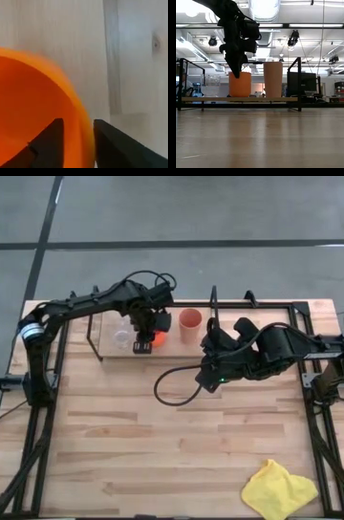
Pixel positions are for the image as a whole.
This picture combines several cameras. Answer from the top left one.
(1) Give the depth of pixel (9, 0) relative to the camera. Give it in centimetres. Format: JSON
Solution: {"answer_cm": 16.0}
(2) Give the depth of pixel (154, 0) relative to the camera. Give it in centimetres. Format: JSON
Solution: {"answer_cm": 21.6}
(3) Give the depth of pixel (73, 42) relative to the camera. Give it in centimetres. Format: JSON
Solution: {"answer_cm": 17.0}
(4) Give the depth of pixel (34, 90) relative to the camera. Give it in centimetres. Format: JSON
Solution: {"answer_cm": 14.8}
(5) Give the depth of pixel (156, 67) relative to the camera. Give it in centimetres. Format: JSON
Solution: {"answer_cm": 22.6}
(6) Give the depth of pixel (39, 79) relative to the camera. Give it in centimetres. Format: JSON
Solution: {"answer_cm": 14.6}
